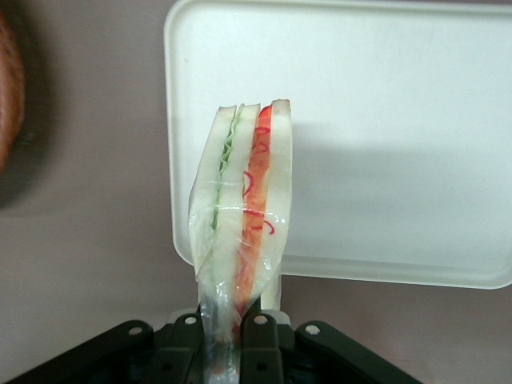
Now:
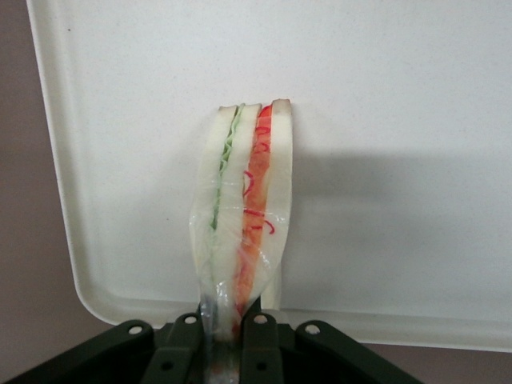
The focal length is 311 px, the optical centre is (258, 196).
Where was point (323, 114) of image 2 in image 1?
[357, 123]
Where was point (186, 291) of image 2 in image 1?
hidden
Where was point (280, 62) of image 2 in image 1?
[331, 88]
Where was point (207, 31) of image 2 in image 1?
[283, 65]
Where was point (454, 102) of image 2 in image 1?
[444, 118]
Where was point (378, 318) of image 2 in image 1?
[385, 265]
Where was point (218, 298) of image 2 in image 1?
moved
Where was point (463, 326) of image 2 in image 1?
[443, 271]
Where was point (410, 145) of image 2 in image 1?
[414, 146]
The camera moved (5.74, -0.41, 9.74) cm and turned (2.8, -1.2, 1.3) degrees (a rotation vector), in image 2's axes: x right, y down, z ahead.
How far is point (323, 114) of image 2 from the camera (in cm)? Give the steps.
Same point in image 1: (357, 123)
Lens distortion: small
Corrected for the turn = (357, 123) rotated by (-2.8, 1.2, -1.3) degrees = (362, 136)
Disparity in x = 362 - 323 = 39 px
Pixels from centre = 362 - 258 = 104 px
Depth = (focal length * move right - pixels from centre * move ahead) / disparity = (311 * 5.74 - 104 * 9.74) / 39 = (1785.14 - 1012.96) / 39 = 772.18 / 39 = 19.8 cm
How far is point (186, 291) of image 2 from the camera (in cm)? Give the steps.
Same point in image 1: hidden, so can't triangulate
Depth ≈ 24.4 cm
